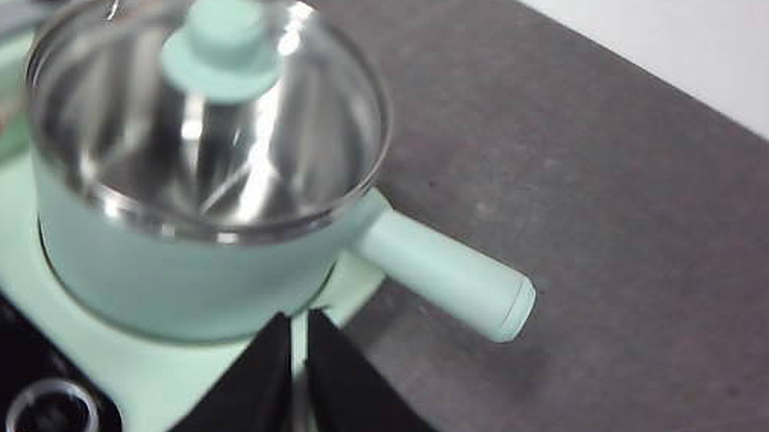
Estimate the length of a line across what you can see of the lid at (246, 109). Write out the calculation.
Actual size ≈ 15.4 cm
Endpoints: (29, 109), (389, 109)
Size in the image = 389 − 29 = 360 px
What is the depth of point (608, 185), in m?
0.530
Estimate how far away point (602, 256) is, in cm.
47.8
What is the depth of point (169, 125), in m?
0.344
